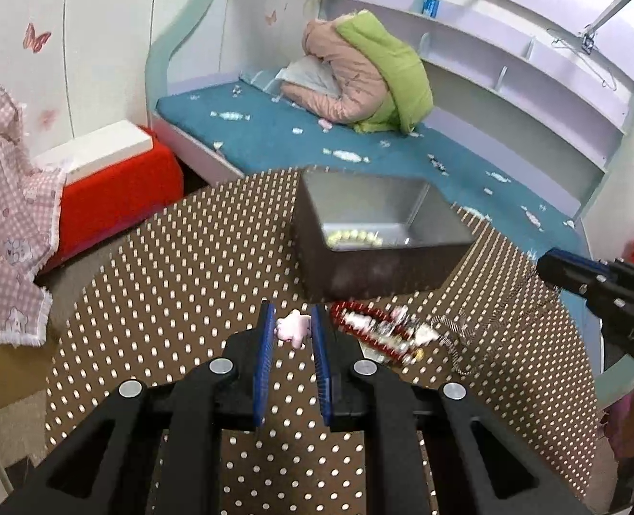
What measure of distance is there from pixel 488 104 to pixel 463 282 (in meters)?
1.44

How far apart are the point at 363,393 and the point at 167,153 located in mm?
1171

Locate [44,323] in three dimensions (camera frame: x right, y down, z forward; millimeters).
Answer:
(-680, 188, 494)

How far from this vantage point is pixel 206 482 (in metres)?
0.04

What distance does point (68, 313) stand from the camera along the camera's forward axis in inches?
30.07

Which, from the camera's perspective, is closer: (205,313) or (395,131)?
(205,313)

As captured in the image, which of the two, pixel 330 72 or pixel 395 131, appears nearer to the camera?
pixel 330 72

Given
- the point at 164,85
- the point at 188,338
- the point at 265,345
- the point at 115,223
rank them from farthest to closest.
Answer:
the point at 164,85 → the point at 115,223 → the point at 188,338 → the point at 265,345

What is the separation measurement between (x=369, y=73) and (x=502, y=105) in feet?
2.50

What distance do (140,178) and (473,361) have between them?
1.15 metres

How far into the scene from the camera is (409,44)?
1.25 m

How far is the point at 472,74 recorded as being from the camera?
115.1cm

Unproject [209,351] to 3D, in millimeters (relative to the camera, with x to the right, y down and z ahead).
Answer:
(-75, 68, 192)

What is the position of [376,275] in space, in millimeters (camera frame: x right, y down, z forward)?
(46, 15, 228)

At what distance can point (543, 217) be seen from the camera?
109.3 cm

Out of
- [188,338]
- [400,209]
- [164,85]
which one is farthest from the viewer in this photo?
[164,85]

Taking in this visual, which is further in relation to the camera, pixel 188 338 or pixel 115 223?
pixel 115 223

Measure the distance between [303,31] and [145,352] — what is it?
6.324 ft

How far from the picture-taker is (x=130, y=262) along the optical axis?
222mm

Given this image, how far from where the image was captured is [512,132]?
3.941 ft

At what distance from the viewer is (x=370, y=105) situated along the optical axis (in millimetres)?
1113

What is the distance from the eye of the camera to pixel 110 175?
0.83 metres

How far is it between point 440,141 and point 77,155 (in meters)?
1.66
